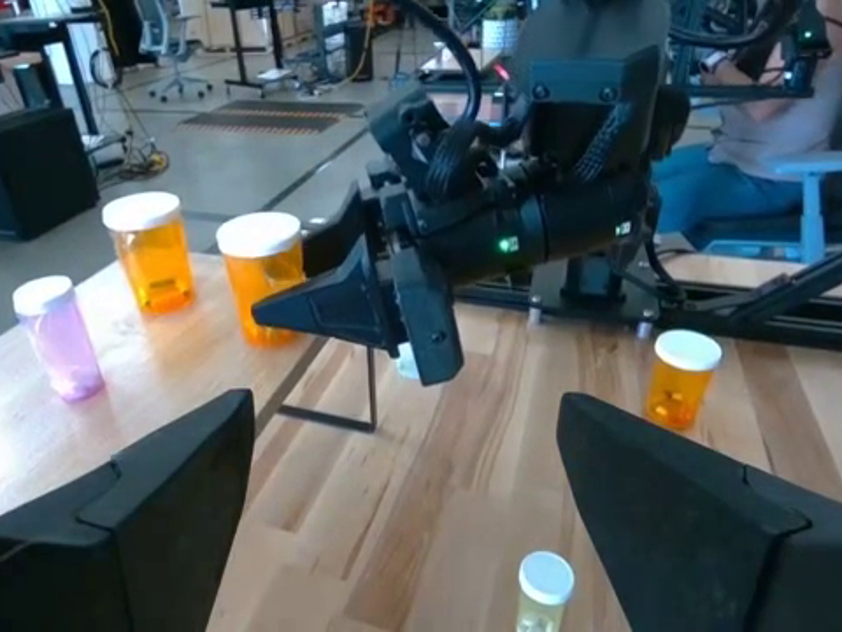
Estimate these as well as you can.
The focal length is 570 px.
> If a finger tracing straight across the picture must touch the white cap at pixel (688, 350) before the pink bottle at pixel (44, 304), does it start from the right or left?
Right
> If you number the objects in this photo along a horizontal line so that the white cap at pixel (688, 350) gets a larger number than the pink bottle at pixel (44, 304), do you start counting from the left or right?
Left
